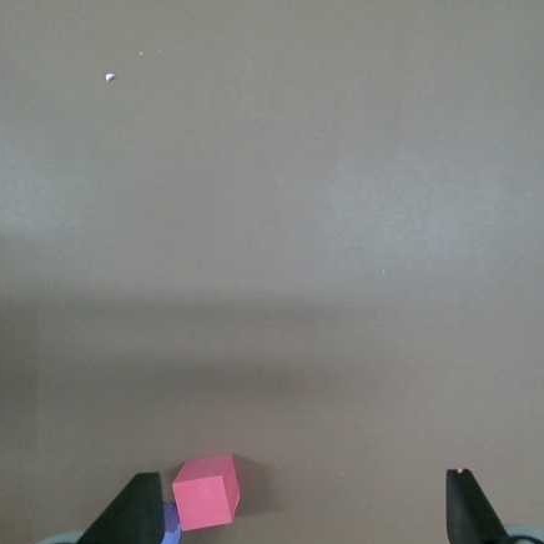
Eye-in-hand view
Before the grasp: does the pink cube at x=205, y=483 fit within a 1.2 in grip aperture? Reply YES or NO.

NO

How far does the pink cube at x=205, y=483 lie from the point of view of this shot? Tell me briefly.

21.5 in from the camera.

